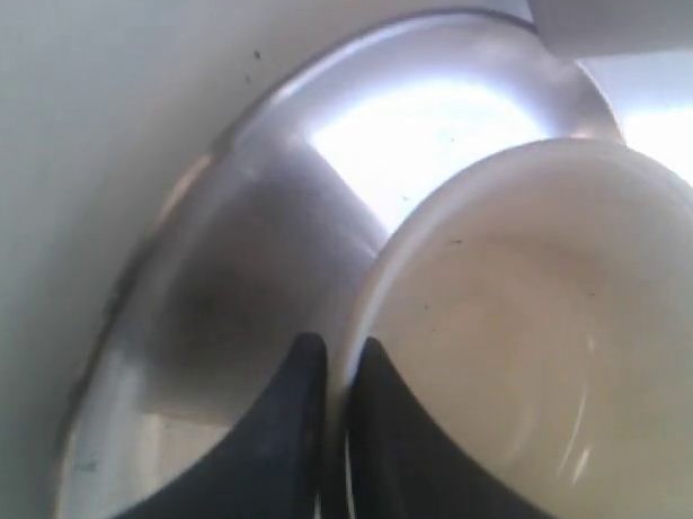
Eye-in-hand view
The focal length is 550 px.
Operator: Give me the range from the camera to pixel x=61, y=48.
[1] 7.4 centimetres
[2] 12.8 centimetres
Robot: 2
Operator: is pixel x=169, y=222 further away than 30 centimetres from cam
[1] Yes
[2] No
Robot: 2
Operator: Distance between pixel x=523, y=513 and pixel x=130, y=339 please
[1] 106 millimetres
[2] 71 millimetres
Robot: 1
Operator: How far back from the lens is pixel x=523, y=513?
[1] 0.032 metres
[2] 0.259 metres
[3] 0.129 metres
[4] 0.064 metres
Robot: 4
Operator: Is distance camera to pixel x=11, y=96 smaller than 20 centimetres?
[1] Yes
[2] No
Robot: 1
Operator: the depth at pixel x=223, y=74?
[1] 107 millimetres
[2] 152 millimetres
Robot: 2
